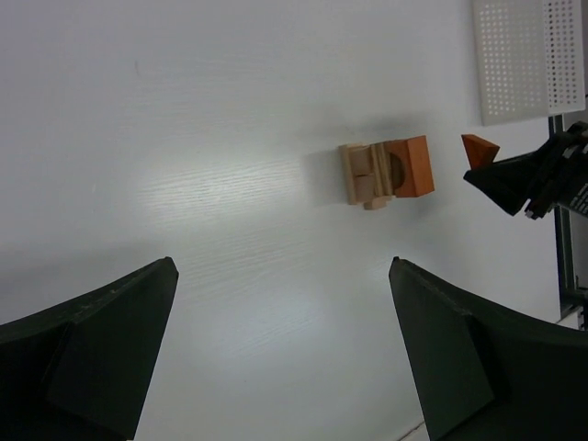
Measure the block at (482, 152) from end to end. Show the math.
Actual size: about 3.8 cm
Opposite edges: (479, 137), (486, 165)
Size in the image = sqrt((486 - 479)^2 + (165 - 137)^2) = 29 px
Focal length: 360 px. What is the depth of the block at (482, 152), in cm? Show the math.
Distance = focal length * actual size / size in the image = 360 * 3.8 / 29 = 47.2 cm
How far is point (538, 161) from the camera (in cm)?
37.6
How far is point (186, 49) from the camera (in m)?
0.342
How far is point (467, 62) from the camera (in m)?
0.570
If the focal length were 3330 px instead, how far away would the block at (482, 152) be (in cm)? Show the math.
Distance = focal length * actual size / size in the image = 3330 * 3.8 / 29 = 436.3 cm
